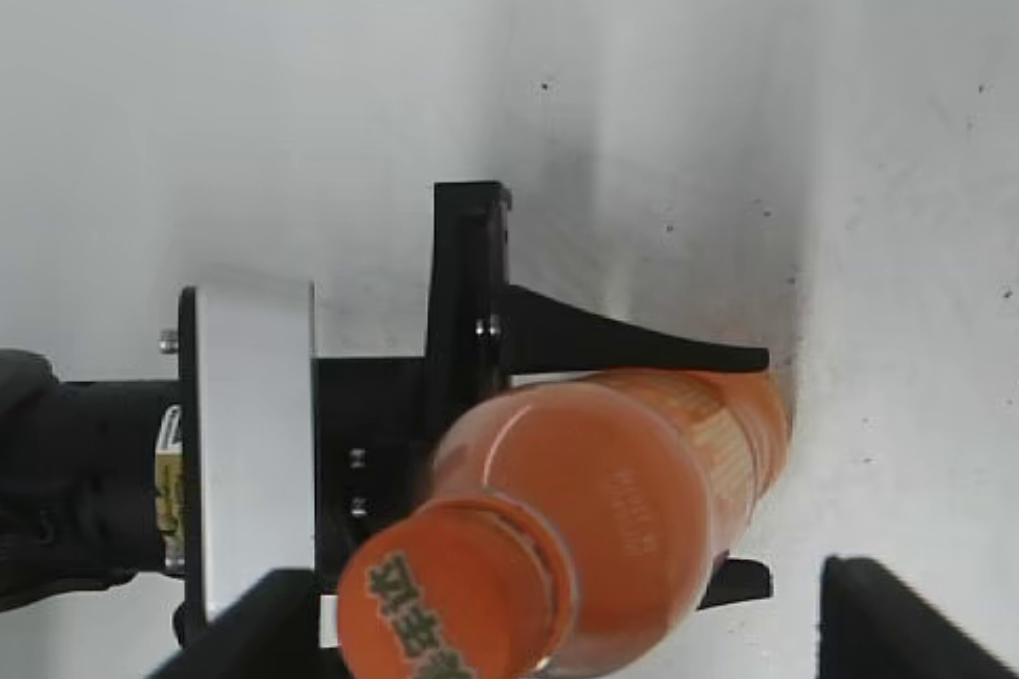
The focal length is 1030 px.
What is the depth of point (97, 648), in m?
0.463
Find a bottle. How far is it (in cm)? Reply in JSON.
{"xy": [579, 518], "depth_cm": 16.9}
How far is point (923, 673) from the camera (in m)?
0.091
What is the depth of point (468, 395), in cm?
26.8
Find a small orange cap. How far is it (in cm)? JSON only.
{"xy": [447, 596], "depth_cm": 14.0}
